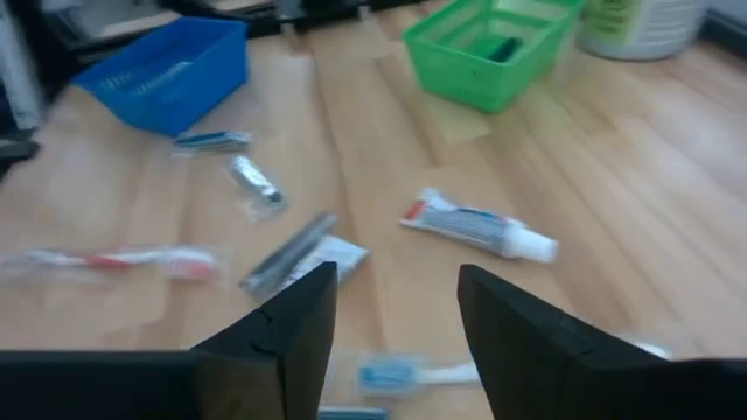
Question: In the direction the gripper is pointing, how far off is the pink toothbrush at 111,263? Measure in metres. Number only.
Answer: 0.153

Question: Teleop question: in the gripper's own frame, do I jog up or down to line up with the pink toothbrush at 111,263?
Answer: down

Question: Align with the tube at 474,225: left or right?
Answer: right

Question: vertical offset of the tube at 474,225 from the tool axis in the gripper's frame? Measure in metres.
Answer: down by 0.038

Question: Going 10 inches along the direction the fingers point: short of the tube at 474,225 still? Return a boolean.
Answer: False

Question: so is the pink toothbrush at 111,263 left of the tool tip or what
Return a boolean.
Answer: True

